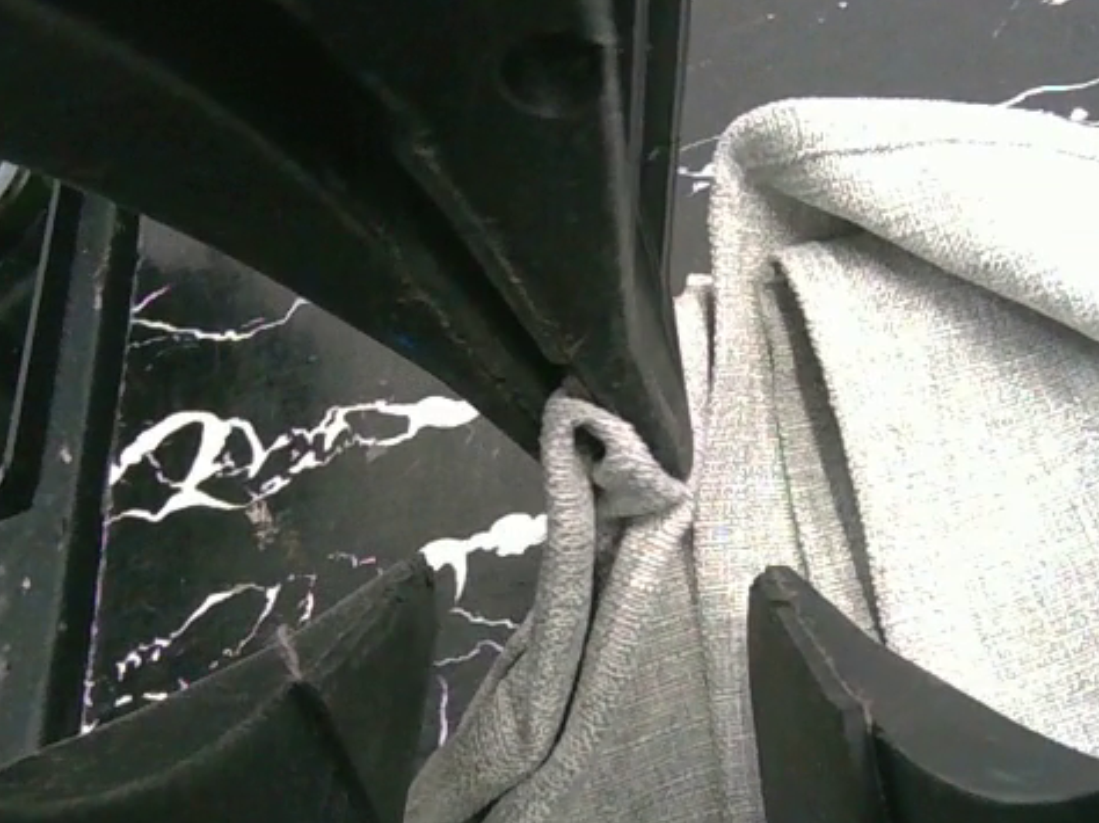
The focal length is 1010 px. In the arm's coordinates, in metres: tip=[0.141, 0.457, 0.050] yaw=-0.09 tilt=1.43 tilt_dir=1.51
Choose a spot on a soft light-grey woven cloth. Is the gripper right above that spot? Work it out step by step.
Soft light-grey woven cloth: pixel (1021, 443)
Going straight down, the gripper lands at: (584, 585)
Gap right in the image ≈ 0.068 m
Gap up in the image ≈ 0.022 m
Image right, in the arm's axes = (cos(yaw), sin(yaw)) = (cos(-0.09), sin(-0.09)) = (0.996, -0.090)
Image up, in the arm's axes = (-sin(yaw), cos(yaw)) = (0.090, 0.996)
Move = gap right × image right + gap up × image up = 0.068 × (0.996, -0.090) + 0.022 × (0.090, 0.996) = (0.070, 0.016) m
New position = tip + move = (0.141, 0.457) + (0.070, 0.016) = (0.211, 0.473) m
Length of the move = √(0.070² + 0.016²) = 0.072 m
Lined up (within 0.02 m)? 0.072 ≥ 0.02, so no
